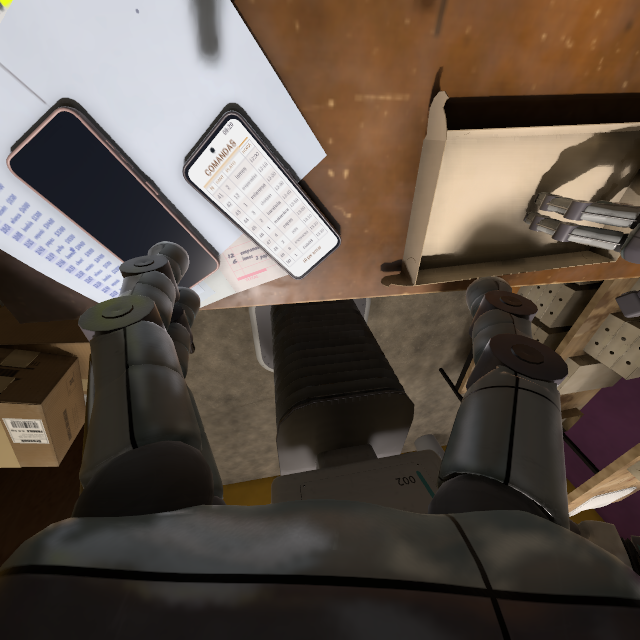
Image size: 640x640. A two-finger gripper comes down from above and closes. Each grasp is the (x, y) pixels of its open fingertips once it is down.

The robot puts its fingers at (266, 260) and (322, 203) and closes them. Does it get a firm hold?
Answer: Yes

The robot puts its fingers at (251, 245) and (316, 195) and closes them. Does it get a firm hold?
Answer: Yes

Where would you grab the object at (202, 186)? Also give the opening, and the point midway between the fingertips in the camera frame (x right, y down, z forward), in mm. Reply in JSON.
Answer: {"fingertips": [[243, 237], [302, 176]], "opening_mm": 90, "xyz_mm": [-51, -119, 276]}

